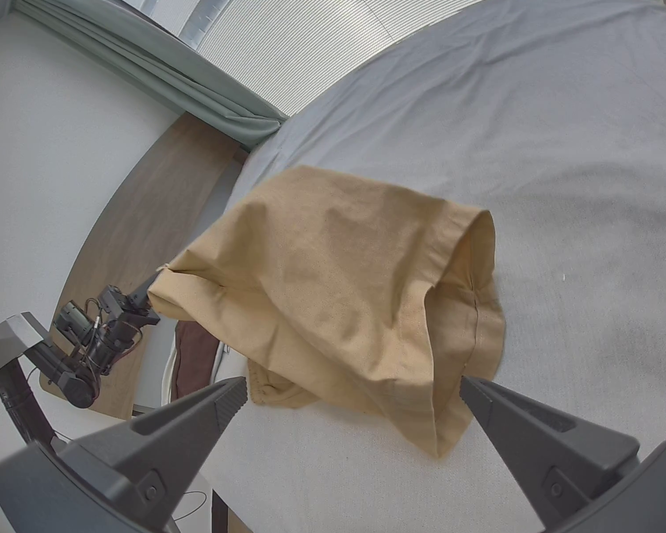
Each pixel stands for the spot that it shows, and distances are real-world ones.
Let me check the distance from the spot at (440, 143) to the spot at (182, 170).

About 120.4 centimeters apart.

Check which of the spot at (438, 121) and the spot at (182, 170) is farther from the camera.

The spot at (182, 170).

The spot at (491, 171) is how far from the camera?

Roughly 20.4 centimeters from the viewpoint.

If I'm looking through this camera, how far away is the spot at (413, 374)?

Looks like 11.6 centimeters.

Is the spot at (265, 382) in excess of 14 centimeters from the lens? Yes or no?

Yes.

